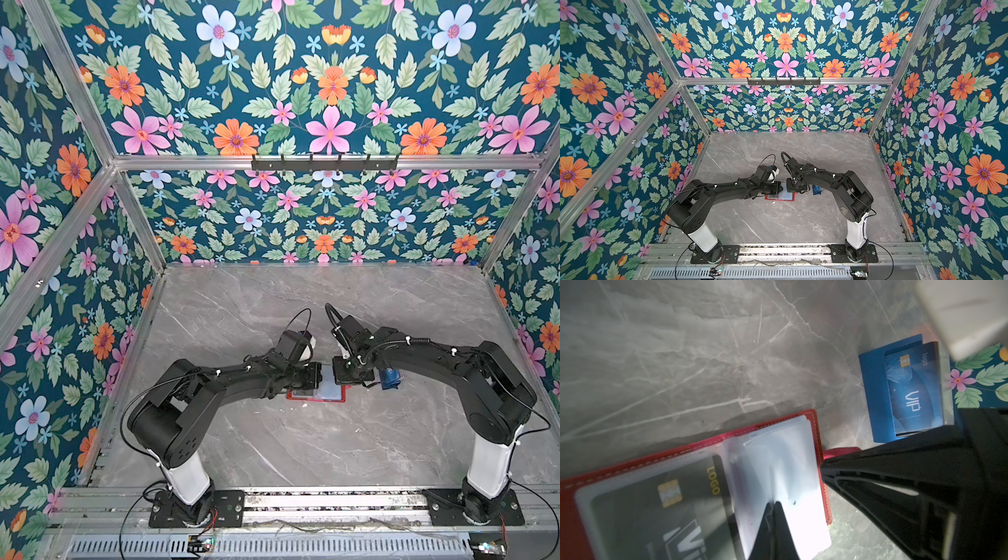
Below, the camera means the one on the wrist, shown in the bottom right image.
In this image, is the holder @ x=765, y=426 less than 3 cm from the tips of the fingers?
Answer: nope
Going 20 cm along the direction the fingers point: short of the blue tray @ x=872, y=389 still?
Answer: nope
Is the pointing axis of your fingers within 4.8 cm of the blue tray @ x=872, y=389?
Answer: nope
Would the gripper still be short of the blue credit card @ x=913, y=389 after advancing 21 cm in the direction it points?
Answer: nope
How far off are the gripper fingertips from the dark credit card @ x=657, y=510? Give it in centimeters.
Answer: approx 6.3 cm
